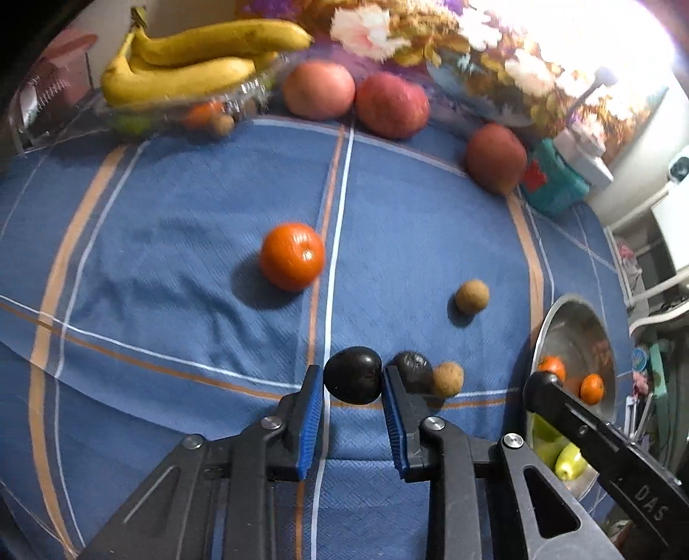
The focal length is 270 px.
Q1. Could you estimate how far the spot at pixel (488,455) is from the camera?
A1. 66 millimetres

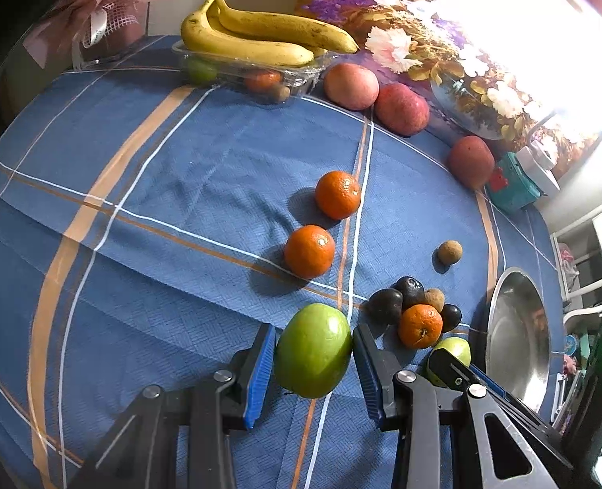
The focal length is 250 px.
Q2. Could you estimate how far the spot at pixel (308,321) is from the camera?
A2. 106 millimetres

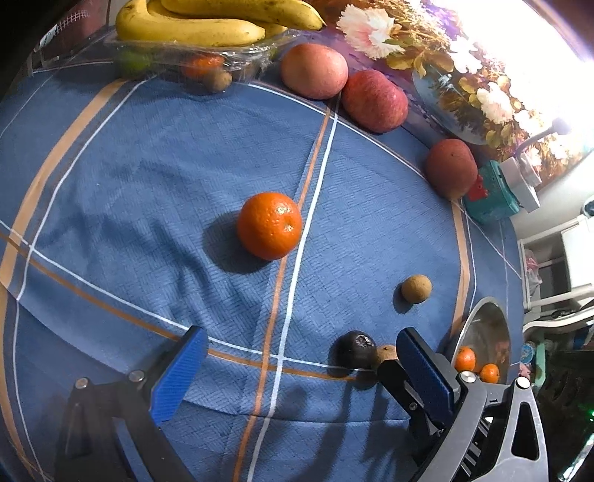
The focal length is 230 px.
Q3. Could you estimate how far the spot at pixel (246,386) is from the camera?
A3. 118 millimetres

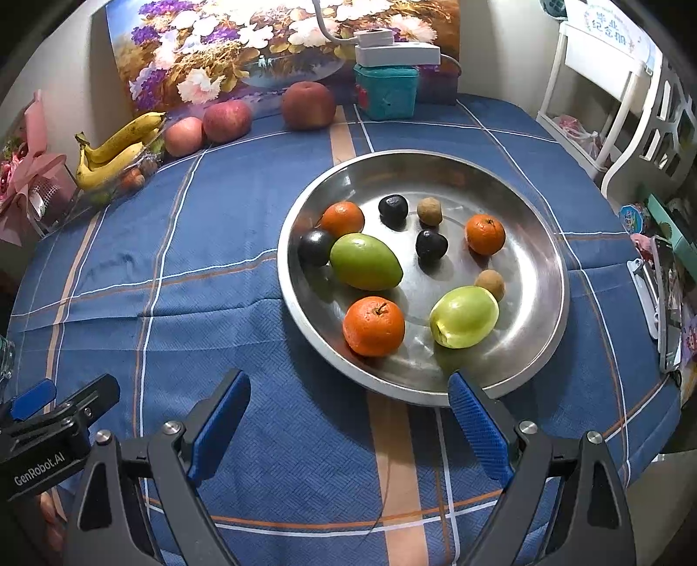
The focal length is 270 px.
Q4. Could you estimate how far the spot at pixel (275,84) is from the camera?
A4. 312 millimetres

